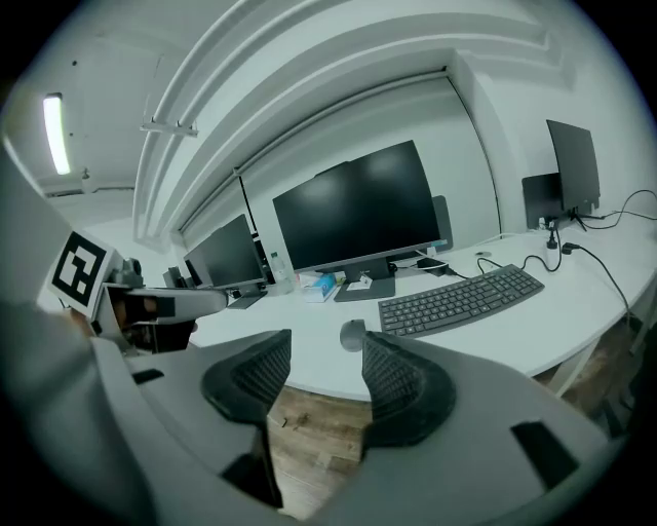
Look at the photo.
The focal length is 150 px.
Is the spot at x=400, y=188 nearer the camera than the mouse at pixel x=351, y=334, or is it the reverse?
Pretty sure it's the mouse at pixel x=351, y=334.
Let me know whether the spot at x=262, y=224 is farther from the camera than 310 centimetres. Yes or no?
no
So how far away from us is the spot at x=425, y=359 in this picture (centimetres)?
Looks like 5.1 centimetres.
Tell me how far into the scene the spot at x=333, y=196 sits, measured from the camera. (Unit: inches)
Around 19.0 inches.
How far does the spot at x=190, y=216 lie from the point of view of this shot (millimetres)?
Depth: 1650 millimetres.
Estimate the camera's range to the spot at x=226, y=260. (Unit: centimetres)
I'd estimate 75.4 centimetres.
